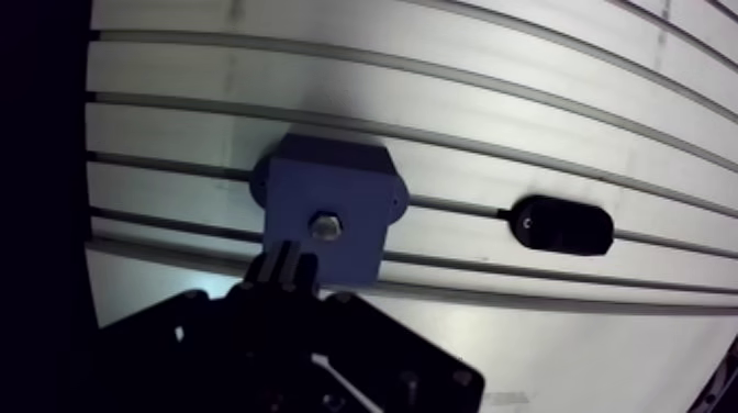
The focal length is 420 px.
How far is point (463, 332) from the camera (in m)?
0.361
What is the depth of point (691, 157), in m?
0.318
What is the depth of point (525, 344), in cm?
37.1
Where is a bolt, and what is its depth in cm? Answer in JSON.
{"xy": [326, 229], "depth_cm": 24.8}
